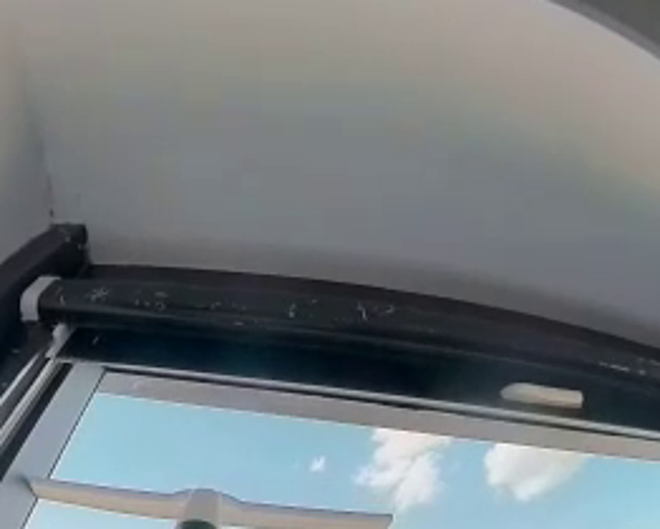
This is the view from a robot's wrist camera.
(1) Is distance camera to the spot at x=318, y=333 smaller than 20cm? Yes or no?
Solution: No
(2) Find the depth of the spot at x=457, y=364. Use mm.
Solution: Approximately 290mm.
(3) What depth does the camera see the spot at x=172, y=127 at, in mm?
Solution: Estimated at 342mm.
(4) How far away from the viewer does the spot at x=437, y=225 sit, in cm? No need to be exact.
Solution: Its depth is about 41cm.
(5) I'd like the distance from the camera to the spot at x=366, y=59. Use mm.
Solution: Its depth is about 342mm.
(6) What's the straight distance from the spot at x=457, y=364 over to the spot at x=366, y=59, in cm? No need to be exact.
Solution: ~25cm
